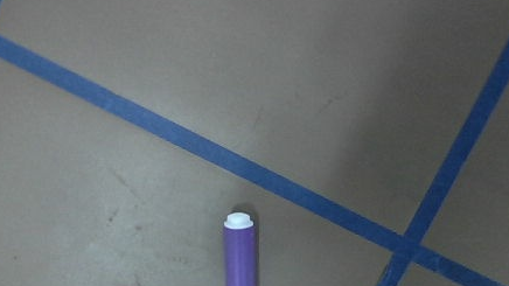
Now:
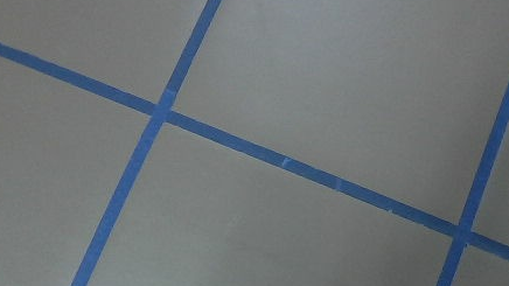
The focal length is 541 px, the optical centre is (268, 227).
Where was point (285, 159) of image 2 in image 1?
out of view
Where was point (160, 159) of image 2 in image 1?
out of view
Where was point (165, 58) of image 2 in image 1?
out of view
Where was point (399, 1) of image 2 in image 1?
out of view
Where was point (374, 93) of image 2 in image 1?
out of view
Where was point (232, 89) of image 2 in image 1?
out of view
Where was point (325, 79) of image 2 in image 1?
out of view
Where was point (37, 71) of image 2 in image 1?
out of view
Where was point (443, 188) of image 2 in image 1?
out of view
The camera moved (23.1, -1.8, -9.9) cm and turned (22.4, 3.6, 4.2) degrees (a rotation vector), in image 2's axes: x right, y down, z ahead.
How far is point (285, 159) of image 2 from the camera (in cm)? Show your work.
Match in image 1: out of view, so can't triangulate
Estimated depth ≈ 40.4 cm
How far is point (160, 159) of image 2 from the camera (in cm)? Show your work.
Match in image 1: out of view, so can't triangulate
Estimated depth ≈ 40.0 cm
